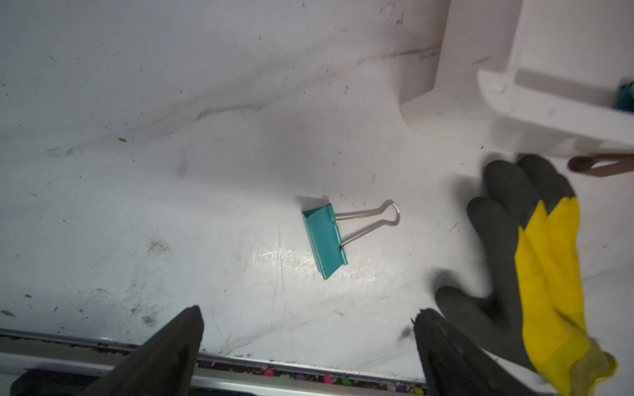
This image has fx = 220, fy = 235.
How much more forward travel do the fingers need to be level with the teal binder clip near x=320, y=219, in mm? Estimated 85 mm.
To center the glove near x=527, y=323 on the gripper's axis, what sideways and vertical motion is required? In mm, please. It's 176 mm to the right and 82 mm down in the gripper's frame.
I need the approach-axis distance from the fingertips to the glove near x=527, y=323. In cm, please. 5.5 cm or so.
